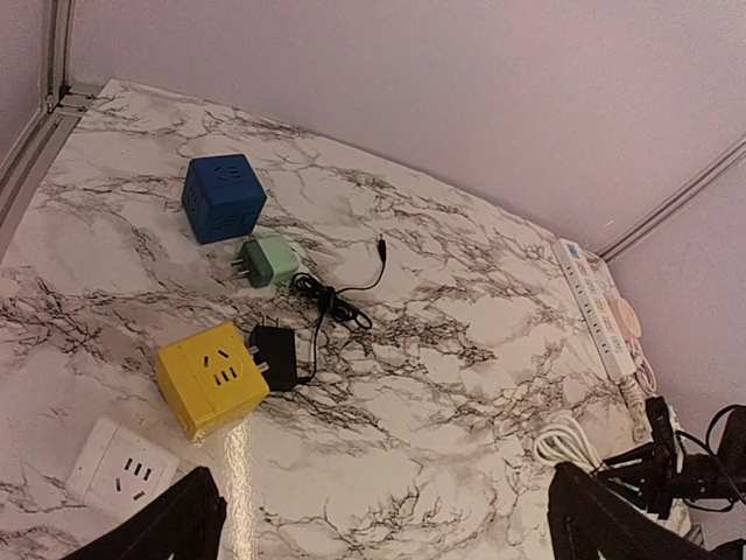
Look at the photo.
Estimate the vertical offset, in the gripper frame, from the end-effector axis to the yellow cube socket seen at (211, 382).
Down 6.6 cm
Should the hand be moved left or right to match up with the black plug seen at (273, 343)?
Left
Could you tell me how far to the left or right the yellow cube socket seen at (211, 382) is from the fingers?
Left 11.1 cm
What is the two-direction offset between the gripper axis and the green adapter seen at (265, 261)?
Left 10.6 cm; down 3.6 cm
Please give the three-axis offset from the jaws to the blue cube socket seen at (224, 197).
Left 13.7 cm; up 2.6 cm; forward 25.9 cm
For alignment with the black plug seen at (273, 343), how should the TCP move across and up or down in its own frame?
Left 8.9 cm; down 8.3 cm
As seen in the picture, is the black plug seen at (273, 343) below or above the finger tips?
Above
